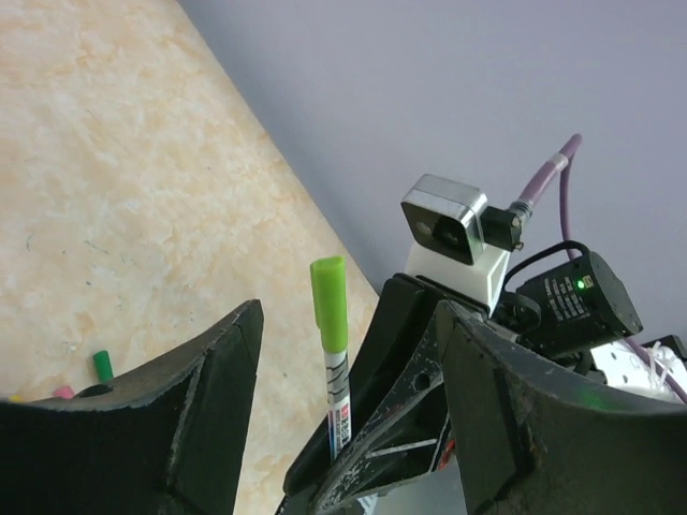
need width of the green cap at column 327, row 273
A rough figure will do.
roughly 12 mm
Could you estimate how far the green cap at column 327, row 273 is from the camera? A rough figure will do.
roughly 153 mm
